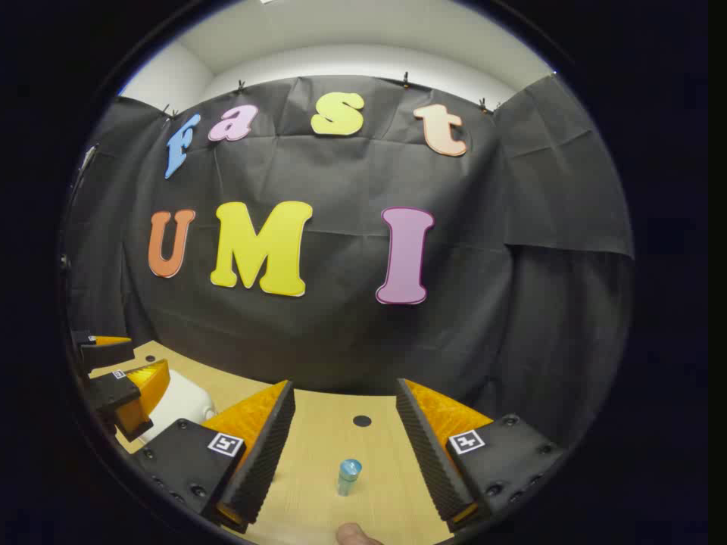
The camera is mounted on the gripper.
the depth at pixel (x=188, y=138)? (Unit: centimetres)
Close to 70.8 centimetres.
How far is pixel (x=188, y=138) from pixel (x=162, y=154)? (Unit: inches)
approx 6.5 inches
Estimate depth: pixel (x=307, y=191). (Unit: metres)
Somewhere near 0.711 metres.
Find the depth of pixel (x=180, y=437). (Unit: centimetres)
Estimated at 5.4 centimetres.
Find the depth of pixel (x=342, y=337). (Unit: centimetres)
It's about 73.7 centimetres away.
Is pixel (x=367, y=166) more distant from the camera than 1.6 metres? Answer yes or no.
No.
